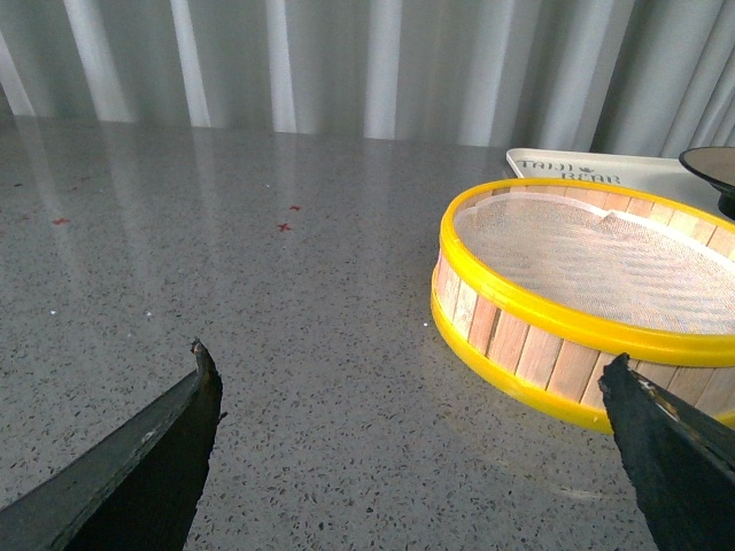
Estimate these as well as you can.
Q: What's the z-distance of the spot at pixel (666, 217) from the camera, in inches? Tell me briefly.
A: About 14.3 inches.
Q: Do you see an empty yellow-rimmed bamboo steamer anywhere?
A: Yes.
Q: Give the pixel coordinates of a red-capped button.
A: I'd need a view that shows the red-capped button, and this one doesn't.
